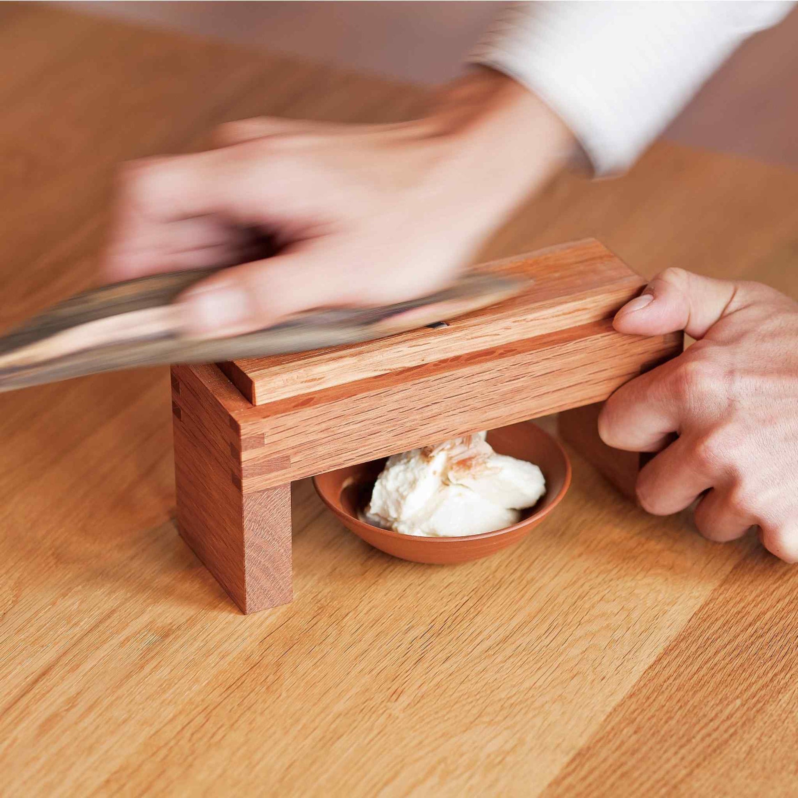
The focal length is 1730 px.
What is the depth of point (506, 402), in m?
0.629
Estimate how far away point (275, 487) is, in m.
0.595
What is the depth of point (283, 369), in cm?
58.8
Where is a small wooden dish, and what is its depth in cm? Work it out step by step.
Location: (457, 548)
Edges: (341, 519), (569, 476)
Apparent size = sqrt((569 - 341)**2 + (519 - 476)**2) = 232 px
Physical size ~ 8.6 cm
Depth = focal length * physical size / apparent size = 1730 * 8.6 / 232 = 64.1 cm
